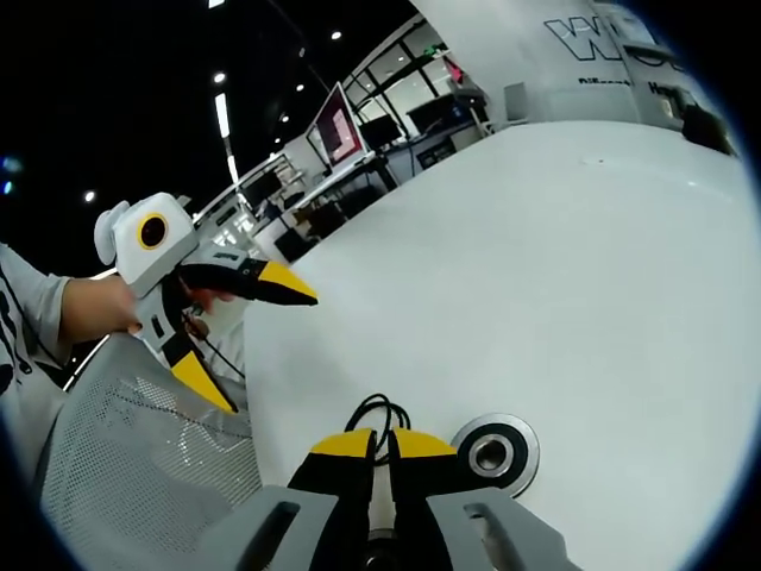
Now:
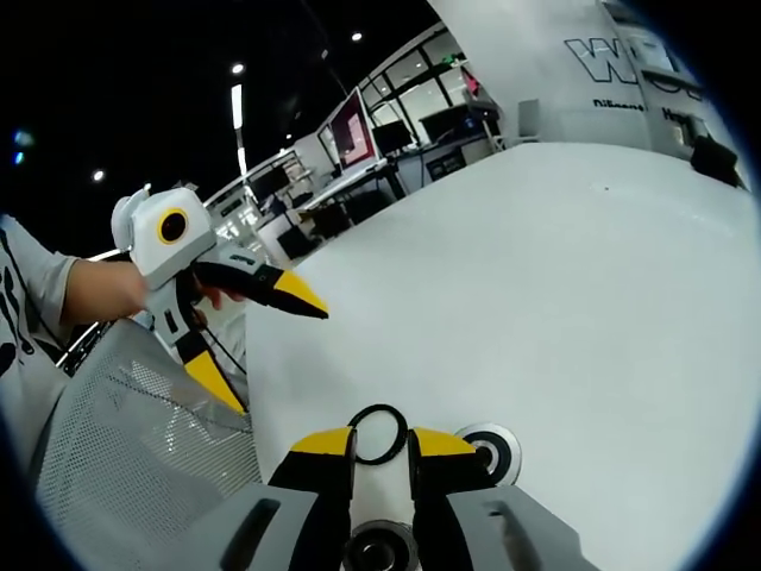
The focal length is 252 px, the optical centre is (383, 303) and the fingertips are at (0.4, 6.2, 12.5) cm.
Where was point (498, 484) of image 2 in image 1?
[514, 483]
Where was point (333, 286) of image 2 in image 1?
[326, 277]
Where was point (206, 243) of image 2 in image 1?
[189, 245]
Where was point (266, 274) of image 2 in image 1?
[250, 267]
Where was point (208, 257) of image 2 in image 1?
[192, 259]
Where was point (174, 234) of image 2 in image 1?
[154, 239]
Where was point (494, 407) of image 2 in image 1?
[504, 395]
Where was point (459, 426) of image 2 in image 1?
[469, 418]
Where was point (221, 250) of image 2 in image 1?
[205, 250]
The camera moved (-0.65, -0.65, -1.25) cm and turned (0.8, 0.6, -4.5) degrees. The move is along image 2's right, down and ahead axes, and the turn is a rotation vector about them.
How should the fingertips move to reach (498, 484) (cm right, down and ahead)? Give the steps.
Same point in image 1: (514, 483)
Lens distortion: too large to triangulate
Estimated depth ≈ 8.6 cm
Right of the camera ≈ 5.4 cm
Down from the camera ≈ 8.4 cm
Offset = (right, down, depth) − fingertips = (5.4, 8.4, 8.6) − (0.4, 6.2, 12.5) = (5.0, 2.2, -3.9) cm
Between the fingers? no
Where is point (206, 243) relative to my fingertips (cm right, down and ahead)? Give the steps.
Same point in image 1: (189, 245)
Lens distortion: too large to triangulate
Estimated depth ≈ 16.9 cm
Right of the camera ≈ -14.8 cm
Down from the camera ≈ -5.0 cm
Offset = (right, down, depth) − fingertips = (-14.8, -5.0, 16.9) − (0.4, 6.2, 12.5) = (-15.2, -11.2, 4.4) cm
Between the fingers? no
